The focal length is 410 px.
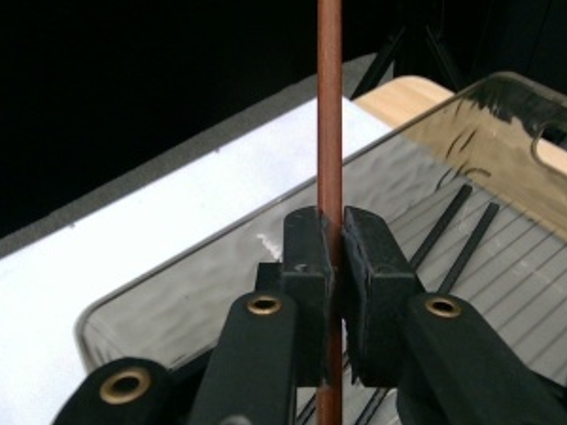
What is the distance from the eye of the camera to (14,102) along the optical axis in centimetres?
103.0

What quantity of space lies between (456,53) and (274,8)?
57.9 cm

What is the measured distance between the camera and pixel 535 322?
0.214 metres

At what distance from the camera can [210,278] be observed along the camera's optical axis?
201 millimetres

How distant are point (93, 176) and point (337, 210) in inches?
51.16

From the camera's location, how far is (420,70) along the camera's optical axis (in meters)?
1.256

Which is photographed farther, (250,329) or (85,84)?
(85,84)

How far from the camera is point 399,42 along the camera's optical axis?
46.16 inches

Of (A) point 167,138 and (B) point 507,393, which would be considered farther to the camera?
(A) point 167,138

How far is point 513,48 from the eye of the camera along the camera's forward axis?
3.456 ft

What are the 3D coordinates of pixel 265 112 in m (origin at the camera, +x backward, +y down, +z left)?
(-1.487, -0.363, 0.064)

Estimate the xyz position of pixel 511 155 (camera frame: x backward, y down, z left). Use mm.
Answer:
(-262, -37, -147)

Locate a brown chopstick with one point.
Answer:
(327, 106)

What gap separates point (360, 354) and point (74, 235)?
0.284 metres

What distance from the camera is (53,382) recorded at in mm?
232

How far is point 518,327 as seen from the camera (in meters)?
0.213

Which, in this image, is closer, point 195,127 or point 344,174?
point 344,174

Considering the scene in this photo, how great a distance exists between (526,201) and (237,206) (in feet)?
0.639
